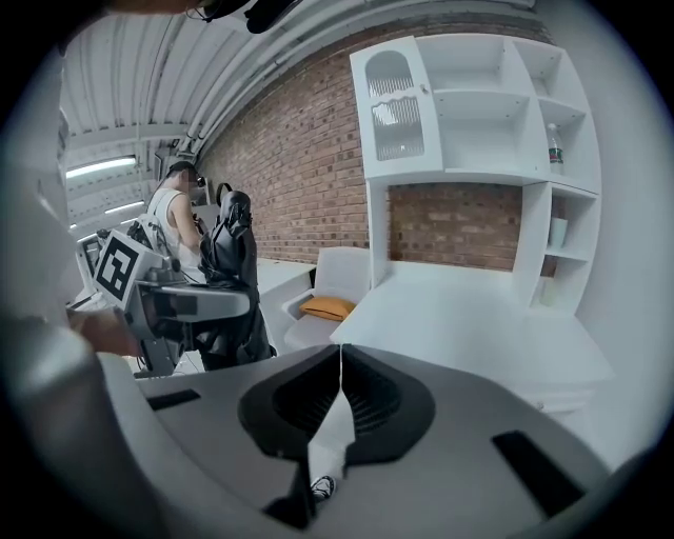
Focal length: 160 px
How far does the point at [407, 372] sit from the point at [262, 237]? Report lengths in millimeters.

about 1851 mm

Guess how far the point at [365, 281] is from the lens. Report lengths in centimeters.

about 101.1 cm

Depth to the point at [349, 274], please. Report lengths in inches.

about 42.4 in

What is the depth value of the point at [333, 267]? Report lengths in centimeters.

about 113.8 cm

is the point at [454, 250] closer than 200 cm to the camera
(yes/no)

yes

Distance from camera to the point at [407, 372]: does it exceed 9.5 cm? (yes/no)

no

